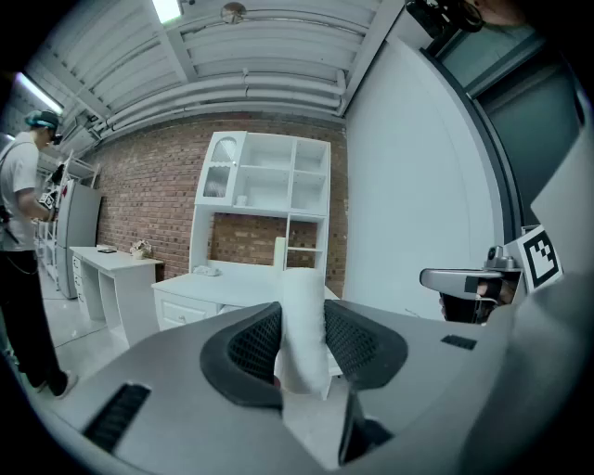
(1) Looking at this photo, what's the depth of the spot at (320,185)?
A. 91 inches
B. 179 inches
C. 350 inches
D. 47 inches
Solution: D. 47 inches
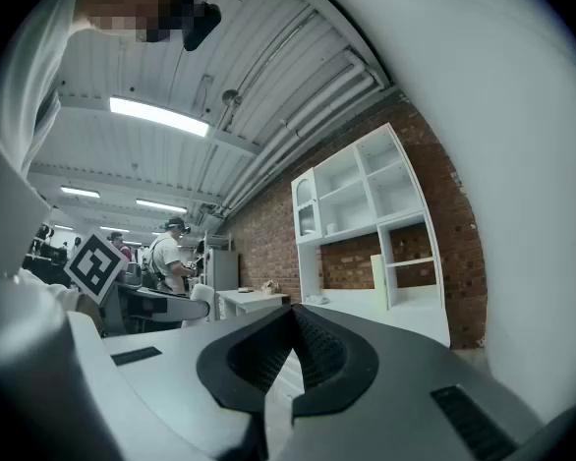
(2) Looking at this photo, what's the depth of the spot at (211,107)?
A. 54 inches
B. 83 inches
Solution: A. 54 inches
